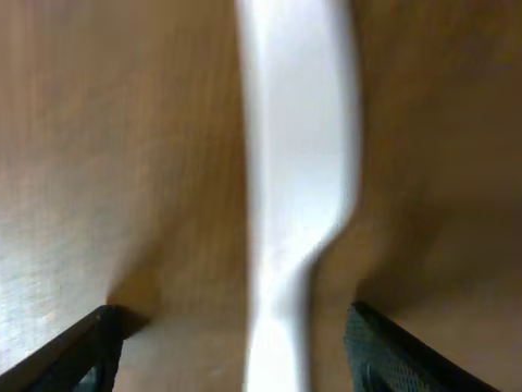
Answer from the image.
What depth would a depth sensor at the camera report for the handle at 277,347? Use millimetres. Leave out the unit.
100

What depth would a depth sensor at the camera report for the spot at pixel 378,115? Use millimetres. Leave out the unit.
82

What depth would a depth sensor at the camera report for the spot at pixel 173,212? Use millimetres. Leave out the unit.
84

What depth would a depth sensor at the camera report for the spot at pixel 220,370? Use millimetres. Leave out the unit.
102

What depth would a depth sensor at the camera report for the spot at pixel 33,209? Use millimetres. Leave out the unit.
81

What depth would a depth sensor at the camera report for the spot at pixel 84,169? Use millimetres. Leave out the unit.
79

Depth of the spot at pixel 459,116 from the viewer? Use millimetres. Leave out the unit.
84

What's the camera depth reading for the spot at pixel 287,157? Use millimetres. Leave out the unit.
83

